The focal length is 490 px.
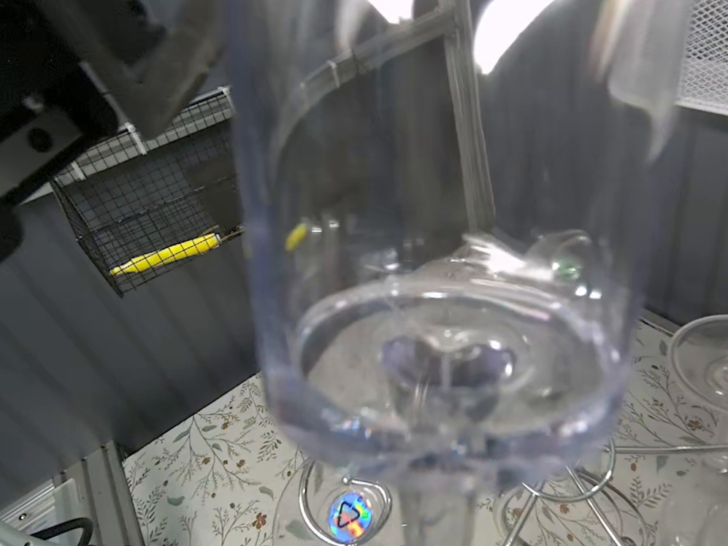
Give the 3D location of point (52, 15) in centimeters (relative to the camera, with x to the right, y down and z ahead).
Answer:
(-7.0, -5.5, 12.9)

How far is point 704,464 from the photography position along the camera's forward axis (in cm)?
49.8

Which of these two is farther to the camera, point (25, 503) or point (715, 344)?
point (25, 503)

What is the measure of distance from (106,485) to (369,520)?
1.342ft

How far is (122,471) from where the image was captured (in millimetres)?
766

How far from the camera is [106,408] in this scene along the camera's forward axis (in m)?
0.805

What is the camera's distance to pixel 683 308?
2.183 feet

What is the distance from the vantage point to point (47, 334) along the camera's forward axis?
0.730 meters

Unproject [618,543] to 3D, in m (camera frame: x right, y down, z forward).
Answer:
(0.263, 0.262, 0.457)

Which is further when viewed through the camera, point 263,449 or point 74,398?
point 74,398

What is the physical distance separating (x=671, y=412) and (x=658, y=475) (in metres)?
0.089

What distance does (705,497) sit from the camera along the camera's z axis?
472 mm

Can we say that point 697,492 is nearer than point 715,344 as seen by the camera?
No

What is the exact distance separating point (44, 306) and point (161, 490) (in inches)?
10.88

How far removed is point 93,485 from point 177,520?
0.173 m

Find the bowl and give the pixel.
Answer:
(428, 259)

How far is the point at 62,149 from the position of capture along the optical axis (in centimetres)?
15.2

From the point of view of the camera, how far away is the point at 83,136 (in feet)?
0.508
